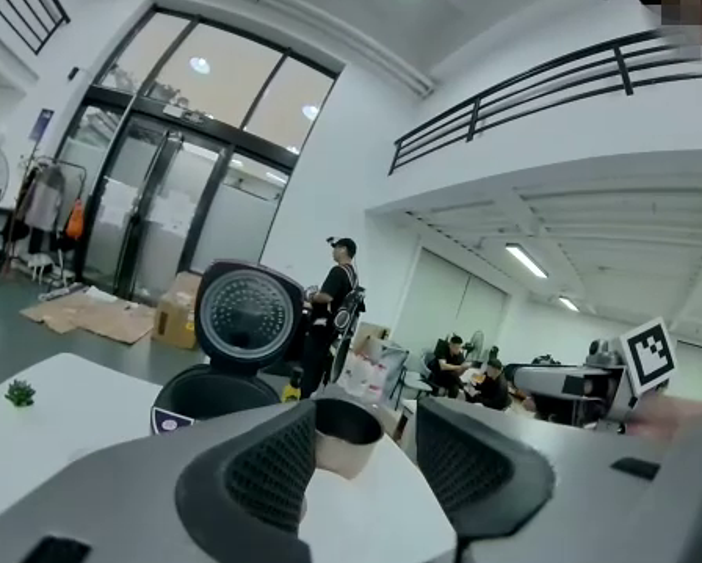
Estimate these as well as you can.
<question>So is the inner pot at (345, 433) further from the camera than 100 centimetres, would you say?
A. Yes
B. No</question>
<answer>B</answer>
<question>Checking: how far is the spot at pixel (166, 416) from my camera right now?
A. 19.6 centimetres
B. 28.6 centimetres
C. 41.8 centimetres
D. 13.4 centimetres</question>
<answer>B</answer>
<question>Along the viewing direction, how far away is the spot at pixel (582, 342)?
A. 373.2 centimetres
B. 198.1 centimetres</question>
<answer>A</answer>
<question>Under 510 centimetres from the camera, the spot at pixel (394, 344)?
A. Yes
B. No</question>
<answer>A</answer>
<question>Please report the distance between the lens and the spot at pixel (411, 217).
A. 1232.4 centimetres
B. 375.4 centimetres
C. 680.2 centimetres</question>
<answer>B</answer>
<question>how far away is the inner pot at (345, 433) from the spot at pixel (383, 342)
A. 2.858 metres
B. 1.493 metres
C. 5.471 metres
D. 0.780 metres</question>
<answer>A</answer>
